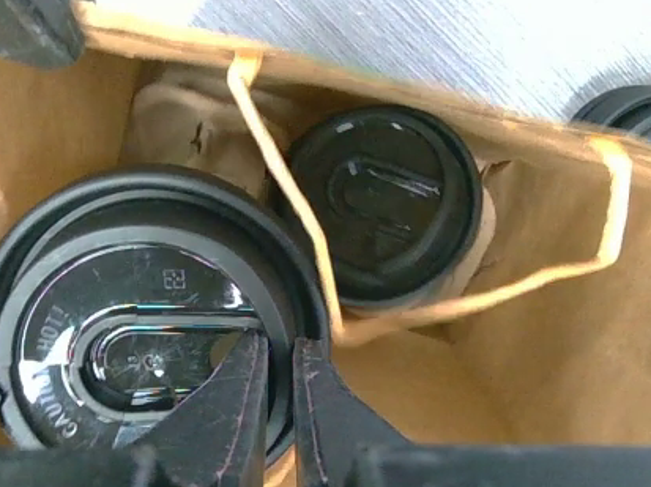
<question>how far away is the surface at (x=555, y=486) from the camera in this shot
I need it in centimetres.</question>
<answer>3.3</answer>
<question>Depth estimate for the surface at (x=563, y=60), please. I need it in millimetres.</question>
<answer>378</answer>
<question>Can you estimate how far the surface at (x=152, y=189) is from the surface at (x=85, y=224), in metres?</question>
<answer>0.017</answer>
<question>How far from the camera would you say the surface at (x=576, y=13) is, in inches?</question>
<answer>14.6</answer>
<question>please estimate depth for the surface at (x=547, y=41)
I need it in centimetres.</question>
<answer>37.5</answer>
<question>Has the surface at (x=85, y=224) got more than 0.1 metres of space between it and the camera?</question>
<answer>Yes.</answer>
